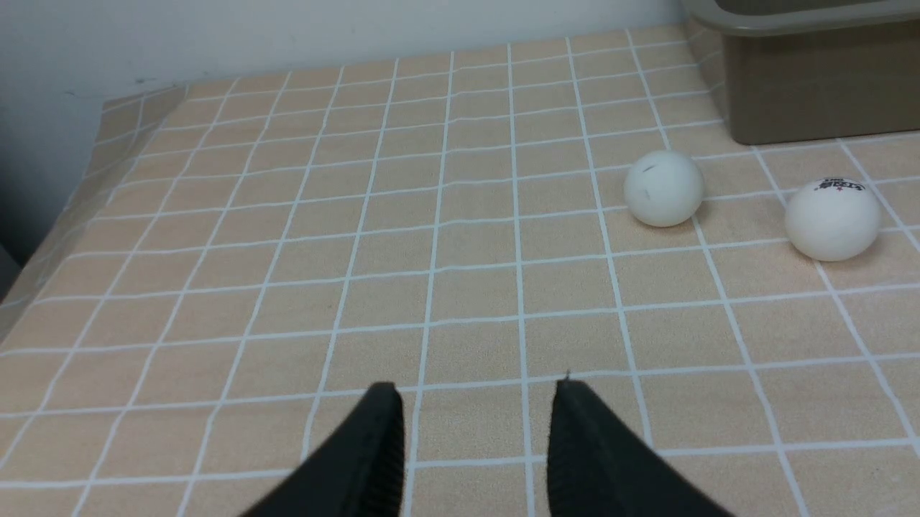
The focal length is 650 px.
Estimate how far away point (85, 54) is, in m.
0.58
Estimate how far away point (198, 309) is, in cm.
35.2
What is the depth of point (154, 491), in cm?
27.2
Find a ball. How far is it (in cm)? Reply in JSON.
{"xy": [831, 210], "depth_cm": 29.2}
